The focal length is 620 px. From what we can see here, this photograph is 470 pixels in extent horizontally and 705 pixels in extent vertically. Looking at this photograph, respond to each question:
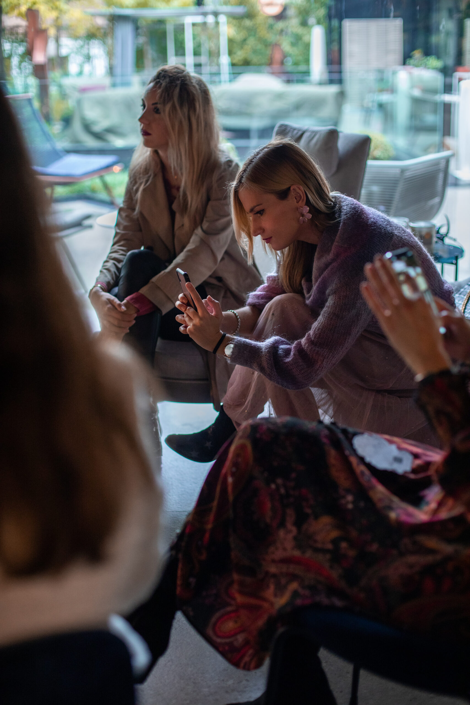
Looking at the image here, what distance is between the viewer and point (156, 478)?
0.73m

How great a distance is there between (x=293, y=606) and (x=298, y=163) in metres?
1.08

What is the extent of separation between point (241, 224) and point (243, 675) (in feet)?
3.63

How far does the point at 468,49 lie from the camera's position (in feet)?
17.6

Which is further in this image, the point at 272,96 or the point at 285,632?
the point at 272,96

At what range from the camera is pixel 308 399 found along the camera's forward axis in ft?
5.49

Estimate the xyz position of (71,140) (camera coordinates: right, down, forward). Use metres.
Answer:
(-1.77, -2.29, 6.69)

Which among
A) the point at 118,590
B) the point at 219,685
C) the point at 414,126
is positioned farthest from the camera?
the point at 414,126

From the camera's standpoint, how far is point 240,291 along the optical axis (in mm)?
2195

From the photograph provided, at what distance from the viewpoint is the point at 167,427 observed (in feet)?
8.20

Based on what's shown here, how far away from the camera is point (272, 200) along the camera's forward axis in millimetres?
1563

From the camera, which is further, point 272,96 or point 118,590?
point 272,96

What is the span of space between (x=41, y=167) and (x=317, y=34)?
3.58 meters

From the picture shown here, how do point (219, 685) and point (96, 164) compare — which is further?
point (96, 164)

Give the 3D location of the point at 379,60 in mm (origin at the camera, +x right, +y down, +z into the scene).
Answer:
(1394, -2812, 5969)

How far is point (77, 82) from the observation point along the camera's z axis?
654 cm

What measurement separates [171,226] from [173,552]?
141 cm

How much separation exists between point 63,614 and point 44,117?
6.52 m

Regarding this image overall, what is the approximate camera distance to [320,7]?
21.2ft

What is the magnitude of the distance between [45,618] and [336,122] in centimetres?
682

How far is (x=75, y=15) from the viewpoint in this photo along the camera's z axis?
22.0 ft

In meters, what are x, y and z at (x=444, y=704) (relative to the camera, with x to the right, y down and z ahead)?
(0.42, 0.70, 1.23)

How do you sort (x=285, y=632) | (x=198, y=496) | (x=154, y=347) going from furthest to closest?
1. (x=154, y=347)
2. (x=198, y=496)
3. (x=285, y=632)
